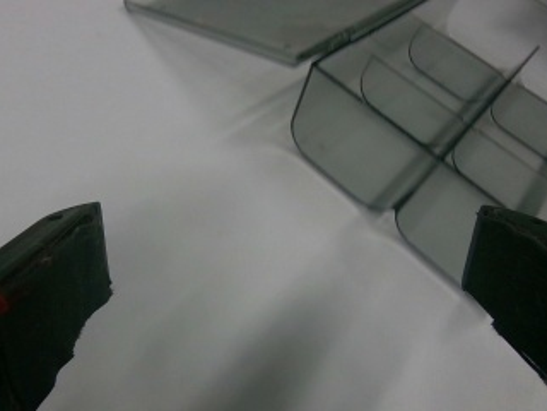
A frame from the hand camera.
Please tell me the depth of the box seen at <436, 136> as seen from the camera. (in cm) Reply in plain English. -> Roughly 20.8 centimeters from the viewpoint.
How far back from the lens is point <354, 387>? (in cm) Reply in plain English. -> About 12.7 centimeters.
need distance point <310, 238> to the box seen at <436, 136>
(in cm) Reply in plain English. -> roughly 10.5 centimeters
Could you estimate how far point <168, 237> is from the camera? (in cm) Reply in plain English. -> About 13.8 centimeters.
Do you think point <325, 149> or point <301, 276> is closer to the camera? Reply in plain English. -> Point <301, 276> is closest.
Range to point <498, 381>? (in cm) Reply in plain English. -> About 14.1 centimeters.
how far away is point <371, 189> from the camera in this shot
(in cm) Reply in plain English. -> Estimated at 17.4 centimeters.
